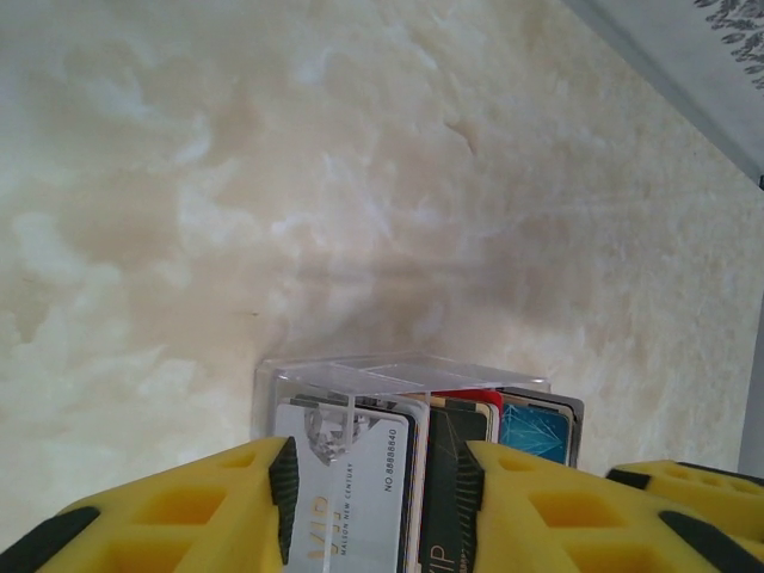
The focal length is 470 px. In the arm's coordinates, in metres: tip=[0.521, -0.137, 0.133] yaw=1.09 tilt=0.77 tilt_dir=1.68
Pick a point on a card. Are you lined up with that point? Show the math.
Card: at (351, 492)
Where the gripper would land if lowered straight down: (193, 364)
Offset right in the picture ≈ 0.048 m
Offset up in the picture ≈ -0.052 m
Picture right, in the arm's axes = (cos(yaw), sin(yaw)) = (cos(1.09), sin(1.09)) = (0.462, 0.887)
Picture up, in the arm's axes = (-sin(yaw), cos(yaw)) = (-0.887, 0.462)
Move = offset right · picture right + offset up · picture up = 0.048 · (0.462, 0.887) + (-0.052) · (-0.887, 0.462) = (0.068, 0.019) m
New position = tip + move = (0.521, -0.137) + (0.068, 0.019) = (0.589, -0.118) m
Length of the move = √(0.068² + 0.019²) = 0.071 m
Lined up (within 0.02 m)? 0.071 ≥ 0.02, so no
